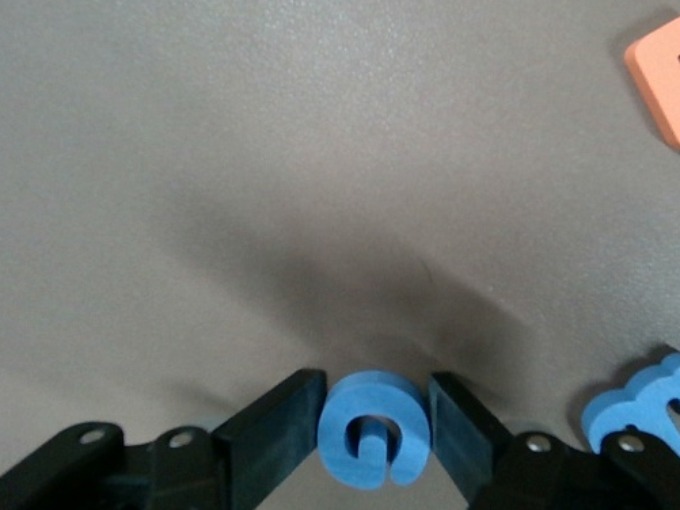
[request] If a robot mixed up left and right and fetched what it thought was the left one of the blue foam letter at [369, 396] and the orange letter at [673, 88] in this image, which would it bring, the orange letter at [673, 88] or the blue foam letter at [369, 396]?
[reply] the orange letter
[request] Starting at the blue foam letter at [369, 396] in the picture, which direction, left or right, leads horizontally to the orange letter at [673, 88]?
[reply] right
